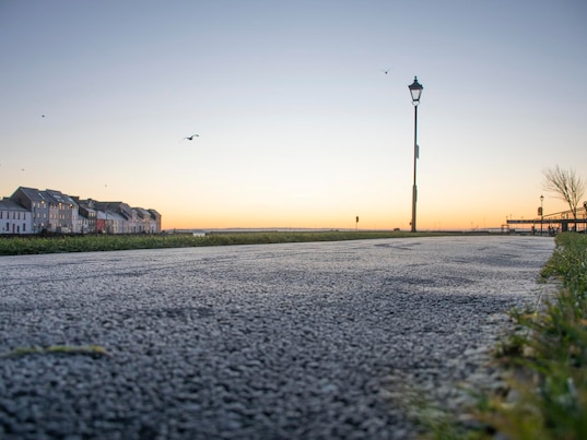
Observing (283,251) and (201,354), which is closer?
(201,354)

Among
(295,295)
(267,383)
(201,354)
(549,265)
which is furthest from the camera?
(549,265)

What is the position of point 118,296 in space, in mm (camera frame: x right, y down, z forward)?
(-1455, 638, 3584)

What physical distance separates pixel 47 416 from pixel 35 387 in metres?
0.28

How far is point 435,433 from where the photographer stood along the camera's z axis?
1267 millimetres

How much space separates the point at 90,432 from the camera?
4.37 feet

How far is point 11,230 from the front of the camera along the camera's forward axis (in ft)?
237

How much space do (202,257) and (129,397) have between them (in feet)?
22.5

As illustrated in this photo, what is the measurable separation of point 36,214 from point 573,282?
292 ft

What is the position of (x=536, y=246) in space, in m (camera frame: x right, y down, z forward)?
(8.20, 0.89, 14.70)

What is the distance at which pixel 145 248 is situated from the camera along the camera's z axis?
12454mm

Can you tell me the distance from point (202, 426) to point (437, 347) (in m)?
1.33

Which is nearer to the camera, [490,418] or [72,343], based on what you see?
[490,418]

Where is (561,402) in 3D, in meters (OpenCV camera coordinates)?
(0.77, 0.53, 1.25)

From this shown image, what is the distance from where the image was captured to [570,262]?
5.27 m

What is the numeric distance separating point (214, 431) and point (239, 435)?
0.26ft

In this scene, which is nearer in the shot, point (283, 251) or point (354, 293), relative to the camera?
point (354, 293)

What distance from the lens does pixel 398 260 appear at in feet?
24.7

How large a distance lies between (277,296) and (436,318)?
1.32 m

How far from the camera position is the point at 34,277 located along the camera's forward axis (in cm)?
496

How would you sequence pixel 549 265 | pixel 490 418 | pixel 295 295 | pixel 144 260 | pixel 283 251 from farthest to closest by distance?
pixel 283 251, pixel 144 260, pixel 549 265, pixel 295 295, pixel 490 418

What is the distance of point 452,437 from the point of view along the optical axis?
4.06 feet

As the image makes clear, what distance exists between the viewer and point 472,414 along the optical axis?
1.40 metres
